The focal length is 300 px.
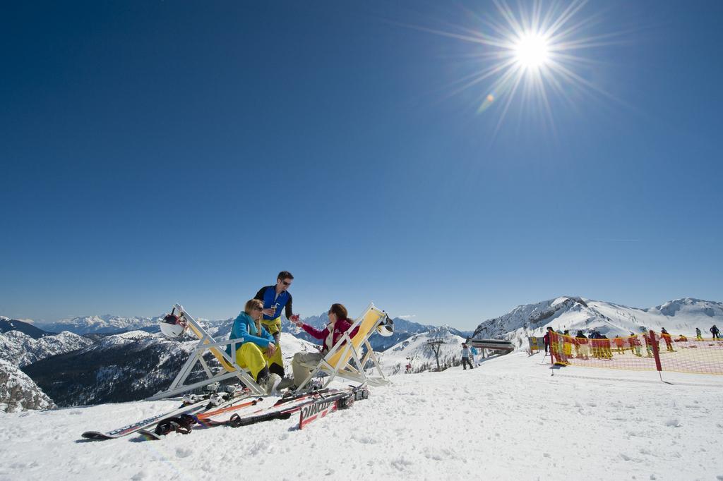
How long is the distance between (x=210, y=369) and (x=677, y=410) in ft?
30.0

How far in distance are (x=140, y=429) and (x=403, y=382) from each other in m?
6.95

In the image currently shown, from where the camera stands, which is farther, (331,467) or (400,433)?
(400,433)

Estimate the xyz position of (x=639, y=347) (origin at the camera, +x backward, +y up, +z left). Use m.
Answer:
(-20.97, -7.60, -19.73)

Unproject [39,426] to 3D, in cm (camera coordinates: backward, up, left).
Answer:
(-410, -258, 447)

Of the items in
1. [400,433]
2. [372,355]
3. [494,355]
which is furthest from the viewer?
[494,355]

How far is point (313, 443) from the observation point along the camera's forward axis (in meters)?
3.62

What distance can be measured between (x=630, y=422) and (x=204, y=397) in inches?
275

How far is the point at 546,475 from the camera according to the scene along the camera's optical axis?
2758 mm

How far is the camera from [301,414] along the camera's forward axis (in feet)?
14.0

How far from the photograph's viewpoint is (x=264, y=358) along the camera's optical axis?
6.66m

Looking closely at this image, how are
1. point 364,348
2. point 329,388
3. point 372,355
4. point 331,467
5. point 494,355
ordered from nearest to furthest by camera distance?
point 331,467
point 329,388
point 372,355
point 364,348
point 494,355

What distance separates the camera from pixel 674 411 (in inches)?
191

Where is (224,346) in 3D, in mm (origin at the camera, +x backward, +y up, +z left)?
(-6375, -2294, 2950)

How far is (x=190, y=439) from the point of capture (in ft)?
11.8

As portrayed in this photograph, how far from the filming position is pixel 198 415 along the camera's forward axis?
14.7ft

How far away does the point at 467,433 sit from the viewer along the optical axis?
12.9 feet

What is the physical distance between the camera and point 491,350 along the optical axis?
4697 cm

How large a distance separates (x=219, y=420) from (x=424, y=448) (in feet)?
9.95

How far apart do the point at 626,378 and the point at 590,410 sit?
694 centimetres

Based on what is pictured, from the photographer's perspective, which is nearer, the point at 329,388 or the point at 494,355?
the point at 329,388

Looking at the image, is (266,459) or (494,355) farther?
(494,355)

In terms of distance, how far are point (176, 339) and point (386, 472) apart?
18.2 feet
